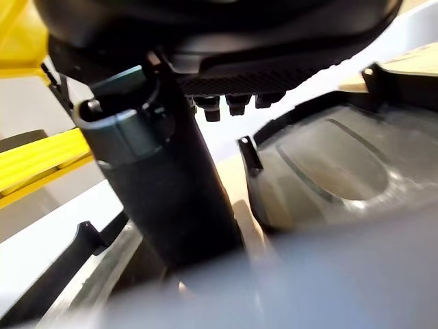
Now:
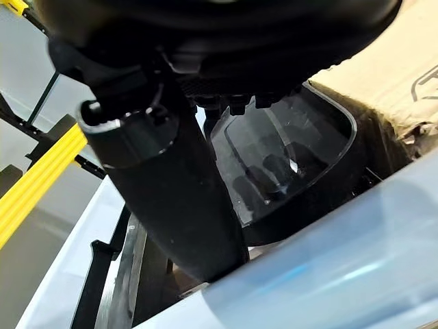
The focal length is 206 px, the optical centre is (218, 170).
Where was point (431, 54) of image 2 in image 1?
out of view
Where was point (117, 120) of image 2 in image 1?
moved
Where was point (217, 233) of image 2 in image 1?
moved
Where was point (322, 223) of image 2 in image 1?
moved
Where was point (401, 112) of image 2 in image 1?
out of view
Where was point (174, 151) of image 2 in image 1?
on the gripper
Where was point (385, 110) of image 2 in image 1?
out of view
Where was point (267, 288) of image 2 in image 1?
out of view
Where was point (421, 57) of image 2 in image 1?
out of view
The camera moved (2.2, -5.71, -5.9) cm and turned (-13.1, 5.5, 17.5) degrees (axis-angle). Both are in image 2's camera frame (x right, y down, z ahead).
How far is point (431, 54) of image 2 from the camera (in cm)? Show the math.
Same point in image 1: out of view, so can't triangulate
Estimated depth ≈ 11.3 cm
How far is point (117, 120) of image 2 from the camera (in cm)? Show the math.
Same point in image 1: it moved, so can't triangulate
Estimated depth ≈ 5.3 cm
